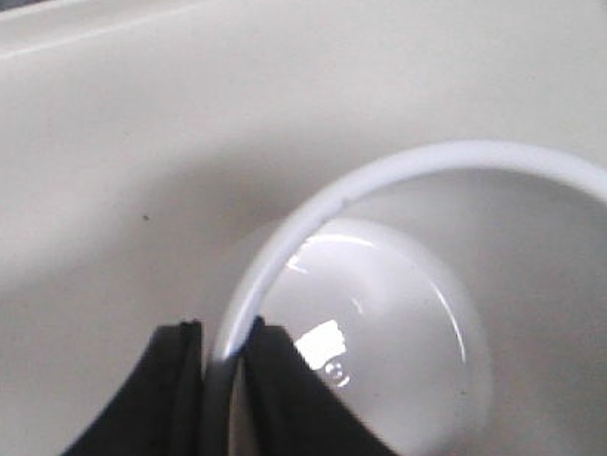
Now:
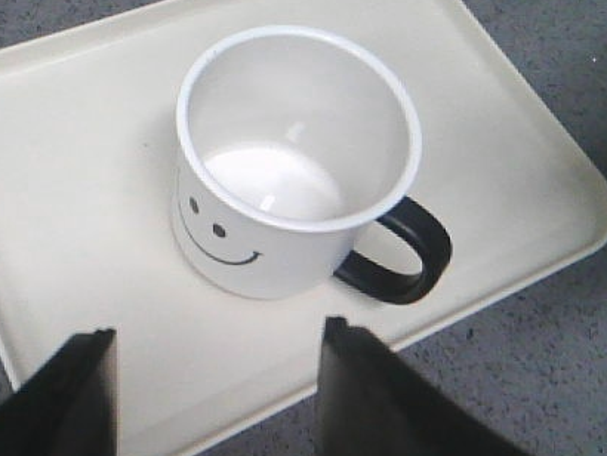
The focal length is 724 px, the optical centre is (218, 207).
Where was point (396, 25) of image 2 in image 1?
[542, 35]
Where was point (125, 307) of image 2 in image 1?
out of view
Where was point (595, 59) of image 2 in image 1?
out of view
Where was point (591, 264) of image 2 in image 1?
out of view
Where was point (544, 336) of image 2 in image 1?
out of view
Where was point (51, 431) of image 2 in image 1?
on the gripper
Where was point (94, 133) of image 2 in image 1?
[68, 191]
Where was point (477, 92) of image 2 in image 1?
out of view
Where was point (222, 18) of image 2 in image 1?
out of view
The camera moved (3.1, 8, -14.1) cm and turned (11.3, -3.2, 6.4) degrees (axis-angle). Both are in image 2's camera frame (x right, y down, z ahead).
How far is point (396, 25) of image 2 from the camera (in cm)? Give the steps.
In image 1: (542, 35)
Lens distortion: small
Without the rotation = (542, 35) rotated by (-11.3, 3.2, -6.4) degrees = (567, 141)
Shift in x = 567 - 396 = 171 px
Pixels from centre = 567 - 218 = 349 px
Depth = (focal length * move right - pixels from centre * move ahead) / shift = (724 * 3.1 - 349 * (-14.1)) / 171 = (2244.4 - (-4920.9)) / 171 = 7165.3 / 171 = 41.9 cm
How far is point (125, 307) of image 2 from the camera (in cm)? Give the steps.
In image 1: out of view, so can't triangulate
Depth: about 32.2 cm
